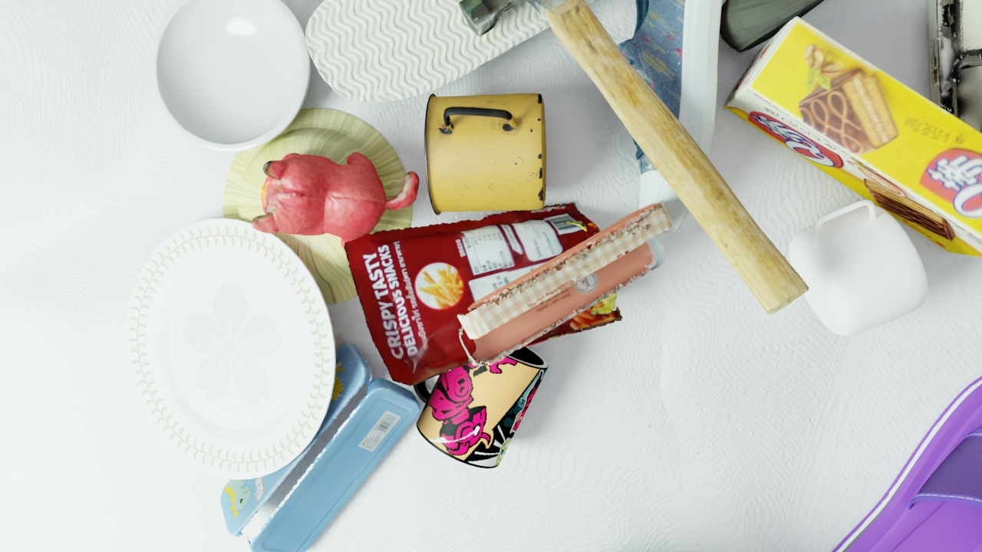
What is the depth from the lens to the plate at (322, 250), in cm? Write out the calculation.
Opposite edges: (224, 182), (356, 292)
Actual size across the view ≈ 15.7 cm
Size in the image = sqrt((356 - 224)^2 + (292 - 182)^2) = 172 px
Focal length ≈ 700 px
Depth = focal length * actual size / size in the image = 700 * 15.7 / 172 = 63.9 cm
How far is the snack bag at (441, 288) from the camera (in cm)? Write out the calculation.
Opposite edges: (359, 300), (599, 228)
Actual size across the view ≈ 20.5 cm
Size in the image = sqrt((599 - 359)^2 + (300 - 228)^2) = 251 px
Depth = focal length * actual size / size in the image = 700 * 20.5 / 251 = 57.2 cm
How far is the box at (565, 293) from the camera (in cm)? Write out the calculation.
Opposite edges: (461, 345), (671, 227)
Actual size across the view ≈ 18.1 cm
Size in the image = sqrt((671 - 461)^2 + (345 - 227)^2) = 241 px
Depth = focal length * actual size / size in the image = 700 * 18.1 / 241 = 52.6 cm
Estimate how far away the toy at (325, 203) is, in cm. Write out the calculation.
Opposite edges: (263, 170), (417, 192)
Actual size across the view ≈ 12.7 cm
Size in the image = sqrt((417 - 263)^2 + (192 - 170)^2) = 156 px
Depth = focal length * actual size / size in the image = 700 * 12.7 / 156 = 57.0 cm
